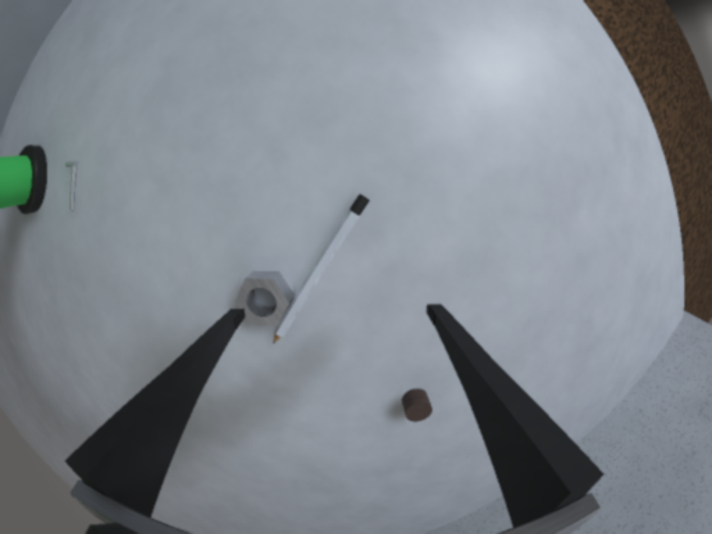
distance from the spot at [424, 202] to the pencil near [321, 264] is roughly 9.2 centimetres
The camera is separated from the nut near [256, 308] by 21.3 centimetres.
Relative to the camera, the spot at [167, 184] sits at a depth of 19.2 centimetres.
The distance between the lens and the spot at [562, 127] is 18.9 centimetres.
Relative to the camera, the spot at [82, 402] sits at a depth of 26.4 centimetres.
